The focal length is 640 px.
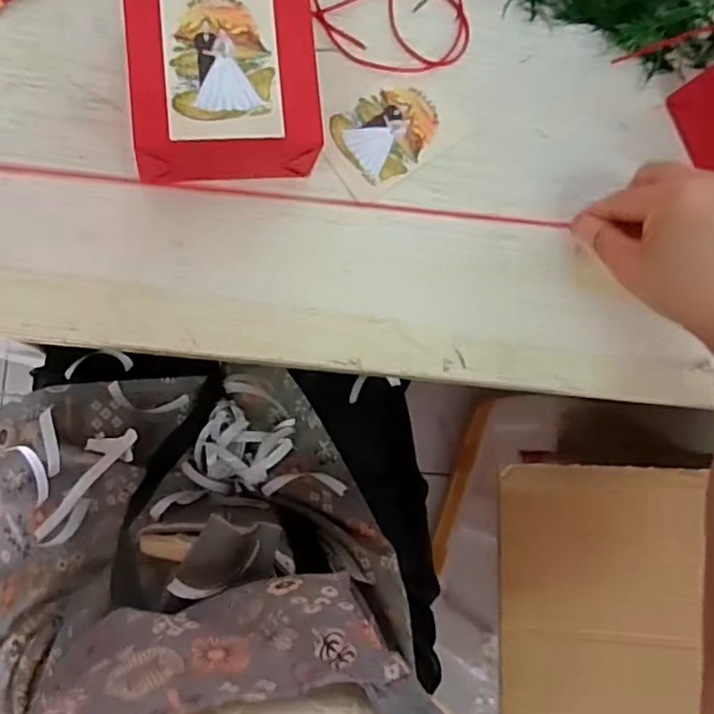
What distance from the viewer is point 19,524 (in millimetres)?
520

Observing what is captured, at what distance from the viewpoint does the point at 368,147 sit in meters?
0.402

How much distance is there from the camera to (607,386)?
0.427 m

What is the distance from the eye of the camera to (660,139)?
457 millimetres

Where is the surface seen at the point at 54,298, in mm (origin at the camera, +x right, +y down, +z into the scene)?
(-173, -34, 347)

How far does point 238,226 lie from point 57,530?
307mm

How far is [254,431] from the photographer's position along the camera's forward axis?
56.3cm

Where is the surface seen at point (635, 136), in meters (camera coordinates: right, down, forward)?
(0.185, -0.150, 0.455)

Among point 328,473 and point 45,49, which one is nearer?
point 45,49

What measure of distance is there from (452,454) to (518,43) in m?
0.826

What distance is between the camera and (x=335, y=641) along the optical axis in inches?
12.92

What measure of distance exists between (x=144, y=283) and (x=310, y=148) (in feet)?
0.401

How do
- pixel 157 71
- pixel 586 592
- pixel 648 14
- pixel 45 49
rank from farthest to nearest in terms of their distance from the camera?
pixel 586 592 > pixel 648 14 > pixel 45 49 > pixel 157 71

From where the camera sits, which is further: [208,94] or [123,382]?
[123,382]

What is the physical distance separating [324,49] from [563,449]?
27.32 inches

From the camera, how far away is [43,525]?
504 mm

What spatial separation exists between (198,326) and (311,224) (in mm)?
91

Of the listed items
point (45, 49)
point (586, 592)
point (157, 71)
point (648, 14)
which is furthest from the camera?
point (586, 592)

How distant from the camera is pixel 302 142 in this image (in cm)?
34.3

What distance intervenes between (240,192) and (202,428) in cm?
25.4

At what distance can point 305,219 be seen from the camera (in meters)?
0.382

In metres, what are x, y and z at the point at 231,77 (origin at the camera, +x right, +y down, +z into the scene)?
(-0.068, -0.147, 0.331)
